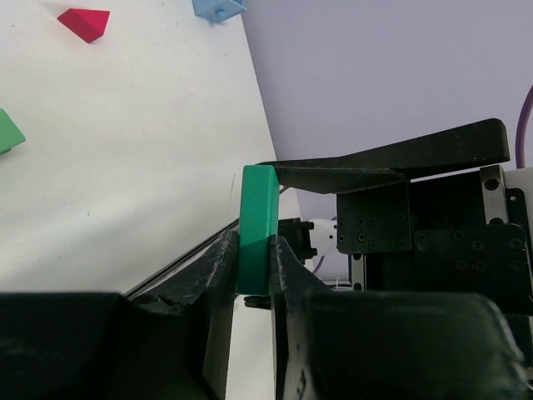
The distance between the lens and the green block is 148 millimetres.
The real-world length of the green block comes to approximately 60 millimetres.
